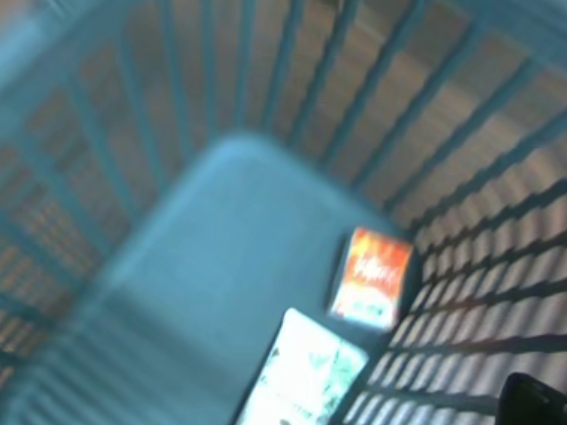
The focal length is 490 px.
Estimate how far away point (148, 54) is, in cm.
27.0
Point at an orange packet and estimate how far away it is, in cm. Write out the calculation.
Location: (367, 301)
Edges: (362, 322), (382, 235)
Size in pixels = √((382 − 362)² + (322 − 235)²) = 89 px
Actual size ≈ 7.9 cm
Depth = focal length × actual size / size in pixels = 490 × 7.9 / 89 = 43.5 cm
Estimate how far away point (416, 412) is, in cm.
30.1
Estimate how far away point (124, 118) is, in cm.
29.2
